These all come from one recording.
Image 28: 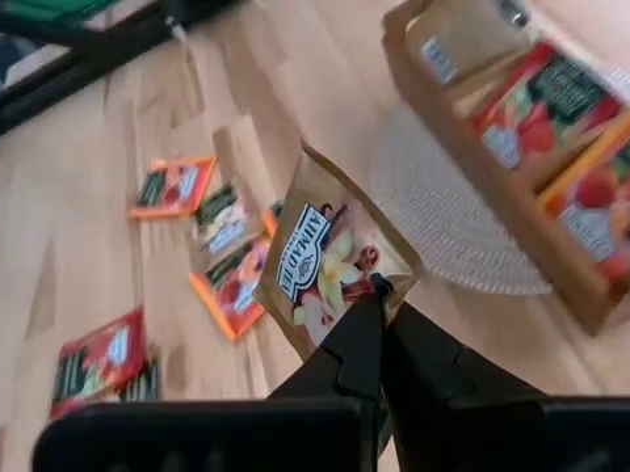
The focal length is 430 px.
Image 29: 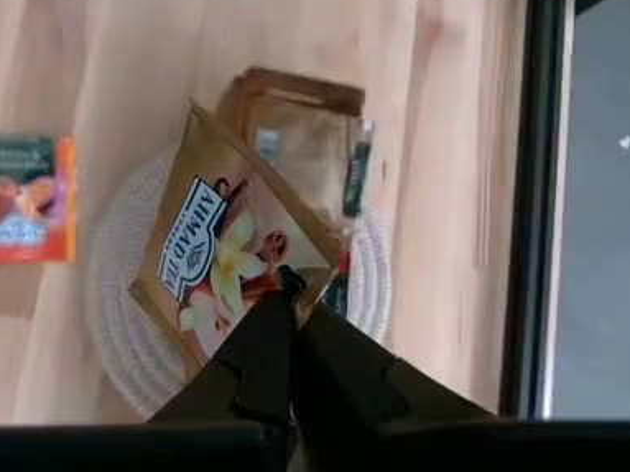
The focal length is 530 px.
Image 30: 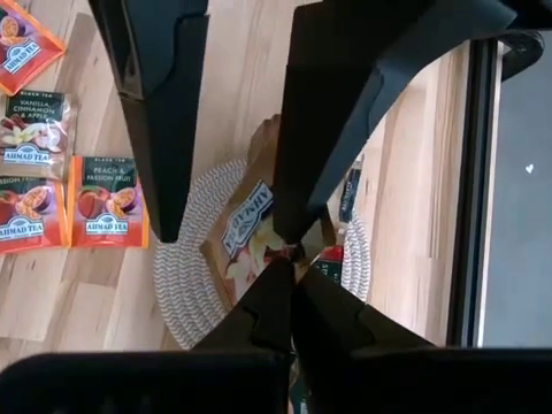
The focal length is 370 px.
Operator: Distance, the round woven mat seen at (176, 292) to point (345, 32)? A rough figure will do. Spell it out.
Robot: twenty-six centimetres
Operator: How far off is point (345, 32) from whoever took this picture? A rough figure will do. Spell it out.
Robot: ten centimetres
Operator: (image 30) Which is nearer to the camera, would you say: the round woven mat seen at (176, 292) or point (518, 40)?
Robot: the round woven mat seen at (176, 292)
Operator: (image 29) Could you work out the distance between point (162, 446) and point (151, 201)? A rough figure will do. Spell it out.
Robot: thirty centimetres
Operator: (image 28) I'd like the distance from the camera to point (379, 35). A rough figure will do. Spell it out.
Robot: forty-one centimetres
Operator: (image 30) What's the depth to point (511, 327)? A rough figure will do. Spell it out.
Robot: one hundred forty-three centimetres
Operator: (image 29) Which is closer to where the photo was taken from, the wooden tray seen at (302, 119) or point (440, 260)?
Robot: the wooden tray seen at (302, 119)
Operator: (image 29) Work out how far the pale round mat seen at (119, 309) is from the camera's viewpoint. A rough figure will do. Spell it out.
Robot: thirty centimetres
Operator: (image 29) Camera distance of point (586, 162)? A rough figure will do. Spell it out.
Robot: one hundred fifty-nine centimetres
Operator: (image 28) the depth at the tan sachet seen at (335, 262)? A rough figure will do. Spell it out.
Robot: thirteen centimetres
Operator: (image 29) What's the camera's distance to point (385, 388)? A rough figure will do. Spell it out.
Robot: seven centimetres
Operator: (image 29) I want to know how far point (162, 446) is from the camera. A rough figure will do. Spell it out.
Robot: three centimetres
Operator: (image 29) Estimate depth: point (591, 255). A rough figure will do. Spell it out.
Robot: one hundred fifty-six centimetres
